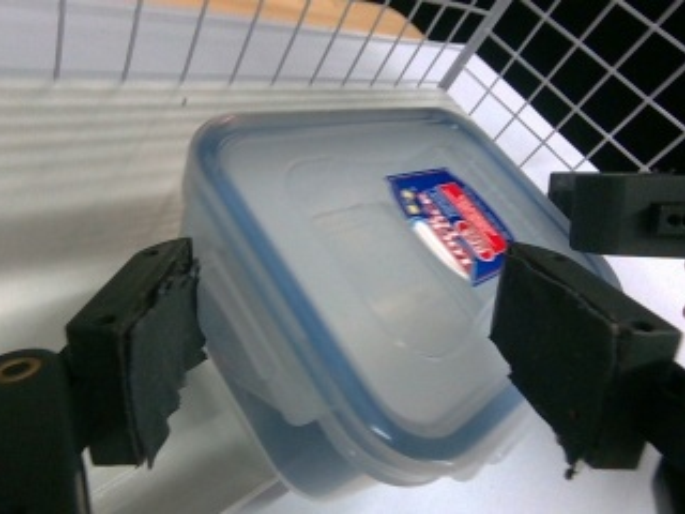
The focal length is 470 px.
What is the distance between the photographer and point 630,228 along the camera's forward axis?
140mm

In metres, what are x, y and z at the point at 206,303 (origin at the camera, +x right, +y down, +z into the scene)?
(-0.028, 0.009, 0.093)

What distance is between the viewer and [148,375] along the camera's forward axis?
2.55 inches

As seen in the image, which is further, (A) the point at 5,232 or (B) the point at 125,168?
(B) the point at 125,168

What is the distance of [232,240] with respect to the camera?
0.083 metres

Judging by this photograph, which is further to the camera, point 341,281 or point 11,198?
point 11,198

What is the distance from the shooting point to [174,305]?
75mm

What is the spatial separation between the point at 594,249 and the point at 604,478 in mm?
111

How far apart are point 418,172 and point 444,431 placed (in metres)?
0.078

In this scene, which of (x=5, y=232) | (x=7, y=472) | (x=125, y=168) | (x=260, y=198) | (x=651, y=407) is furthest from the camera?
(x=125, y=168)

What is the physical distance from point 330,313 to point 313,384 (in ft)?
0.054

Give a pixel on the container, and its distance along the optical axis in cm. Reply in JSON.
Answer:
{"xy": [332, 213], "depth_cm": 11.0}

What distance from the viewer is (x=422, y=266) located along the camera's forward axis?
11.2cm

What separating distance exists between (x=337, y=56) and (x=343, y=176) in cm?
21.5

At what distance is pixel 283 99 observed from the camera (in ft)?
0.749

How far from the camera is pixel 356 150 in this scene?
12.4 cm

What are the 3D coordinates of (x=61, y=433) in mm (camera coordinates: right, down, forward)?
(-29, 18, 46)

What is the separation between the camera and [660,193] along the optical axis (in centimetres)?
13.8
